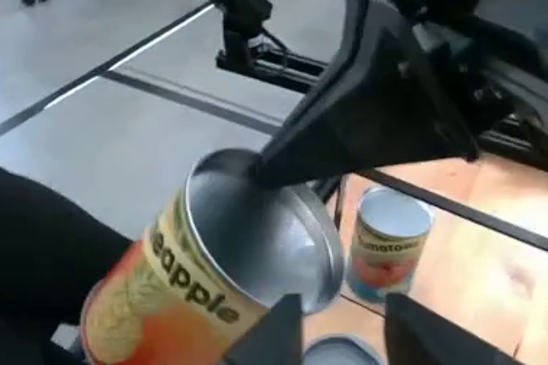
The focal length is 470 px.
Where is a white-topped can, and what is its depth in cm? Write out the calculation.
Pixel: (394, 224)
Edge pixels: (354, 235), (419, 259)
Span in the image = sqrt((419 - 354)**2 + (259 - 235)**2) = 69 px
Physical span ~ 6.0 cm
Distance from the camera = focal length * physical span / span in the image = 470 * 6.0 / 69 = 40.9 cm
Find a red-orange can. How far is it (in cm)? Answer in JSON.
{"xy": [240, 245], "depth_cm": 17.8}
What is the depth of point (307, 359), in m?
0.33
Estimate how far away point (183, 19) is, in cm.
261.3
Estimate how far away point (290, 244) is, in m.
0.19
